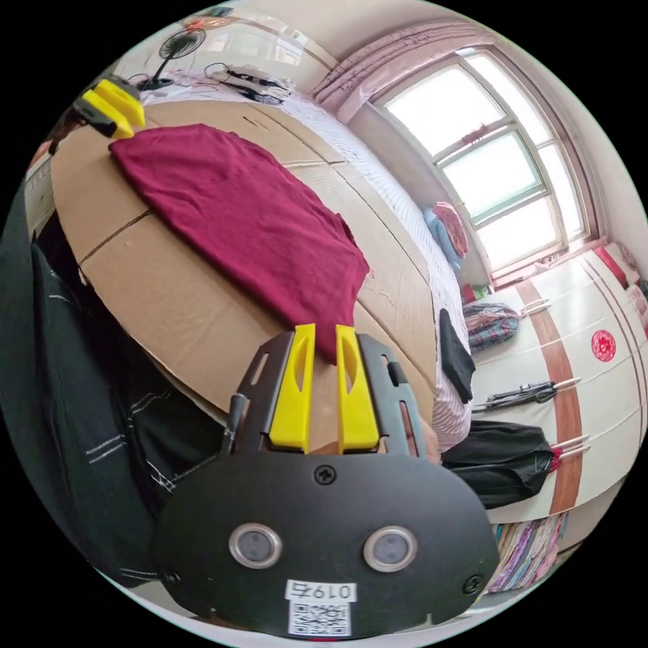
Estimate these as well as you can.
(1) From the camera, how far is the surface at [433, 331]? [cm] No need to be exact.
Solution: 86
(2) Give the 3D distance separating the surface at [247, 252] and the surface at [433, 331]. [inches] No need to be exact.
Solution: 35
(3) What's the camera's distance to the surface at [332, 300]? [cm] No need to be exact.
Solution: 38
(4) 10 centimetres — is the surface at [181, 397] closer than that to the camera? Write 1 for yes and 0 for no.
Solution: 0
